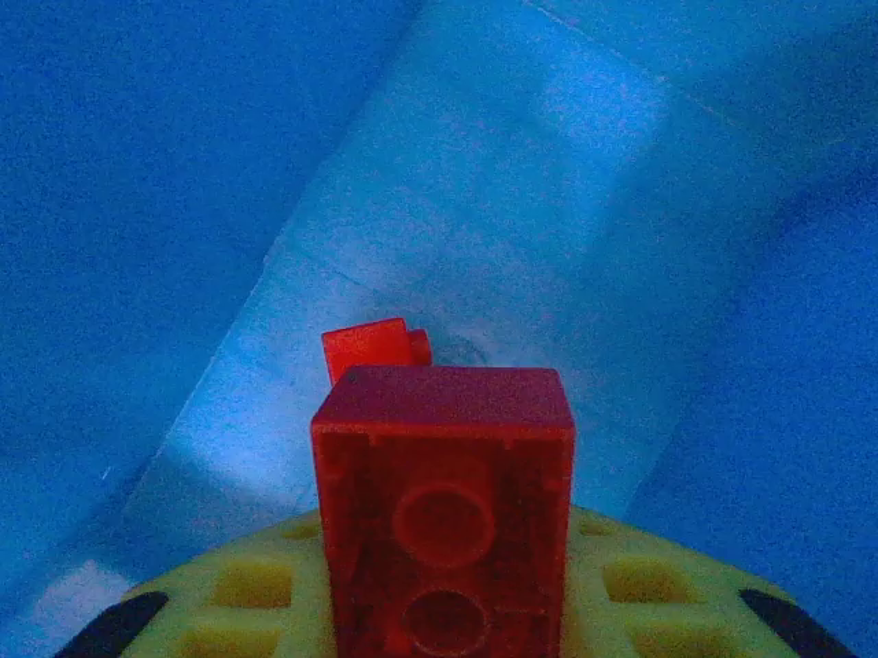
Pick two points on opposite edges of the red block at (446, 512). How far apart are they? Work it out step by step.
Physical span: about 3.0 cm
Opposite edges: (321, 512), (568, 512)
Span in the image = 568 - 321 = 247 px
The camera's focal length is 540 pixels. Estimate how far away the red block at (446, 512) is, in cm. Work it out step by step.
Depth = focal length * physical span / span in the image = 540 * 3.0 / 247 = 6.6 cm
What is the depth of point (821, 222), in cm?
14.3
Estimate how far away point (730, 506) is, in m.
0.12
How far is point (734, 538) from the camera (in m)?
0.11
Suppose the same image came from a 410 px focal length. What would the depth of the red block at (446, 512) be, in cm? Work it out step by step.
Depth = focal length * physical span / span in the image = 410 * 3.0 / 247 = 5.0 cm
